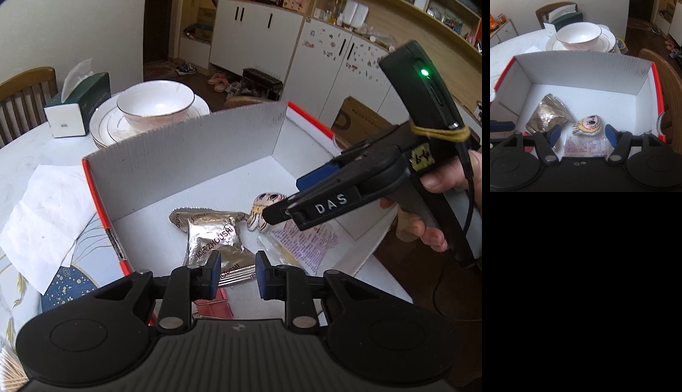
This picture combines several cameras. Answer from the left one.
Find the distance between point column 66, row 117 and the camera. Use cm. 30 cm
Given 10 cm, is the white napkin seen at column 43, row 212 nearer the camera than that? no
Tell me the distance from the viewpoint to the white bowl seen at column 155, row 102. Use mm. 324 mm
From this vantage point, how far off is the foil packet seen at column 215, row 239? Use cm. 23 cm
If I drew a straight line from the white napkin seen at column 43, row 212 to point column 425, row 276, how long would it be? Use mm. 1928 mm
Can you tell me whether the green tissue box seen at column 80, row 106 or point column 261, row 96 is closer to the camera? the green tissue box seen at column 80, row 106
